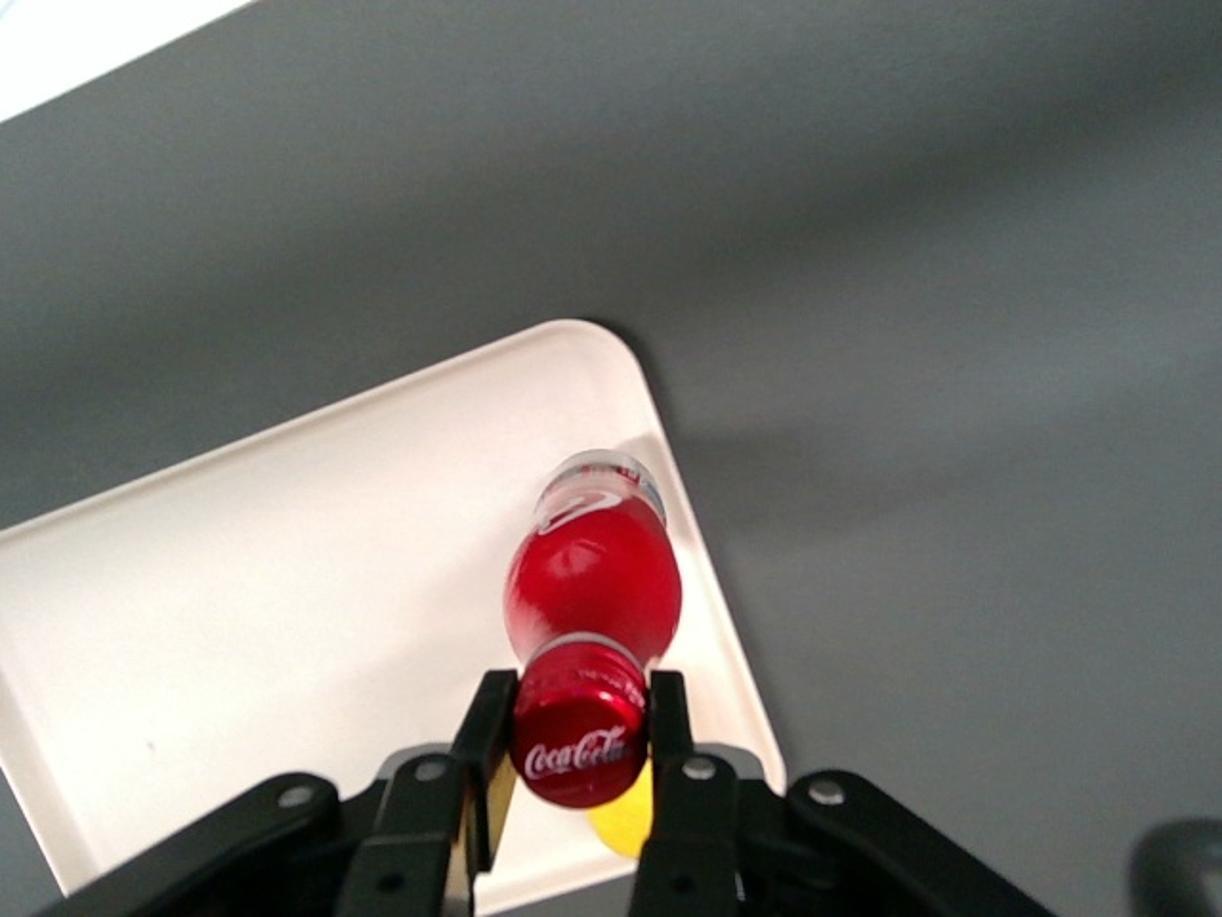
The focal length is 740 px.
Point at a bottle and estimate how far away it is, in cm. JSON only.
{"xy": [590, 583], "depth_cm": 17.4}
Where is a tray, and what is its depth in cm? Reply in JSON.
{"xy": [249, 593], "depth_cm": 35.1}
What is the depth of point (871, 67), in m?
0.310
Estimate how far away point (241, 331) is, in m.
0.337
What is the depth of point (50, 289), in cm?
33.9
